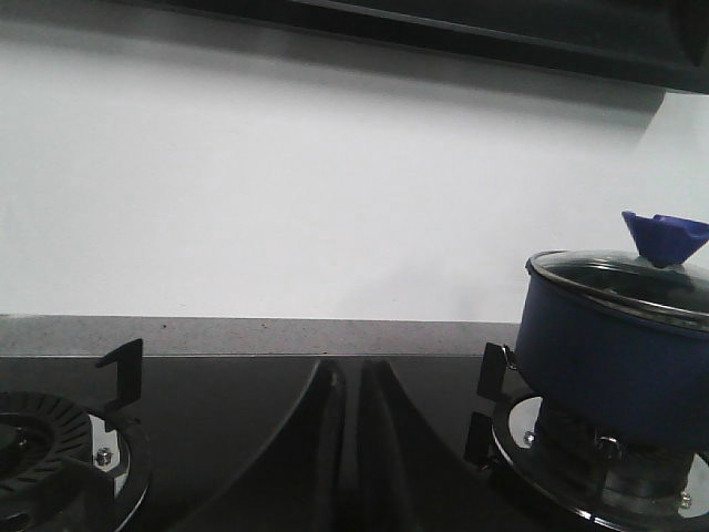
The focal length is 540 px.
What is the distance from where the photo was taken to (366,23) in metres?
0.481

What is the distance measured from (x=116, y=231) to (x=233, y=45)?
0.689ft

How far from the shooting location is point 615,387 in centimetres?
33.4

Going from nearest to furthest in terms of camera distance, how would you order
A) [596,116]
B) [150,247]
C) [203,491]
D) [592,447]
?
[203,491], [592,447], [150,247], [596,116]

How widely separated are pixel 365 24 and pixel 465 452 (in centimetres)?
36.5

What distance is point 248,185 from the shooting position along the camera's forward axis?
55.5 centimetres

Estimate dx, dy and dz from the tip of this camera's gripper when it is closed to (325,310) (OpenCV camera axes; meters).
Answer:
(-0.034, 0.043, 0.507)

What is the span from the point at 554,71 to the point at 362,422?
0.538 metres

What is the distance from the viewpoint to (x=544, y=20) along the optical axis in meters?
0.527

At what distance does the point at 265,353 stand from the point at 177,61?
0.934 ft

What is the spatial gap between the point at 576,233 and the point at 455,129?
21.3 centimetres

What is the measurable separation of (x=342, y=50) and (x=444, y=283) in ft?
0.944

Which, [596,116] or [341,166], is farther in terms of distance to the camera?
[596,116]

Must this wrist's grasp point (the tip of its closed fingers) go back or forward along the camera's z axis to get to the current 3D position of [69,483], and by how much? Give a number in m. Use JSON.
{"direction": "forward", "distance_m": 0.188}

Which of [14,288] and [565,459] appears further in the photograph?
[14,288]

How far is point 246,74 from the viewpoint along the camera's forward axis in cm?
52.1

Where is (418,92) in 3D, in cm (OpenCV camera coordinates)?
(6.6, -15.8, 57.0)

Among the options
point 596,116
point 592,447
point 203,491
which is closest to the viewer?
point 203,491

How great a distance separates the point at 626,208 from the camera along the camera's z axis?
2.236 feet

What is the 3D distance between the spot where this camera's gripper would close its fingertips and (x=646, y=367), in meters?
0.269

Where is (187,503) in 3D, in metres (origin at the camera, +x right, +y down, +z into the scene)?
(-0.101, 0.157, 0.333)

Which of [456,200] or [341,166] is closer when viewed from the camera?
[341,166]

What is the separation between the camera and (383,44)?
0.522 metres

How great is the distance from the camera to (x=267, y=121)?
54.0 centimetres

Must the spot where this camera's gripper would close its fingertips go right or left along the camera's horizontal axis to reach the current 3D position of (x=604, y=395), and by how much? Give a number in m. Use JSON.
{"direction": "right", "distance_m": 0.154}

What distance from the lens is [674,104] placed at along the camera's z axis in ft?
2.147

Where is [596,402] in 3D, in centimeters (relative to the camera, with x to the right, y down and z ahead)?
(15.0, 9.9, 34.3)
